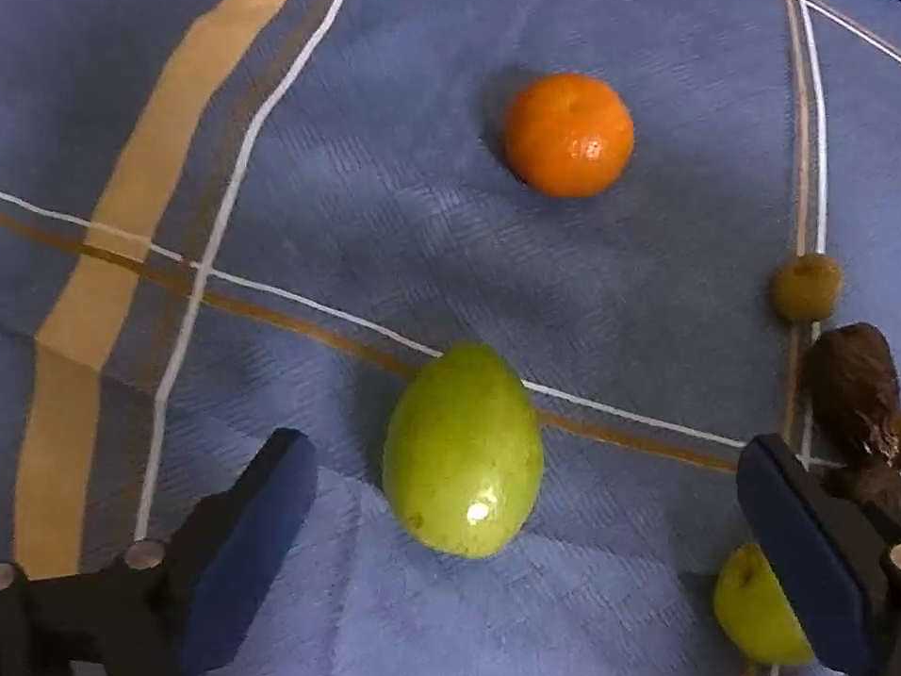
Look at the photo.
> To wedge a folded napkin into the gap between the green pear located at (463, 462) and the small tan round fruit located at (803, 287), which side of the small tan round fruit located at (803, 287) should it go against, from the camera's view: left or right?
Left
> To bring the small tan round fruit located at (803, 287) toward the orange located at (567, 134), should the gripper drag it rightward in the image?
No
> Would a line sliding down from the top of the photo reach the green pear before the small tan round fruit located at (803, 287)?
No
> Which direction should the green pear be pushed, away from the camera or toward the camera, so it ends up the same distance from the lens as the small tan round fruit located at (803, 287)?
Away from the camera
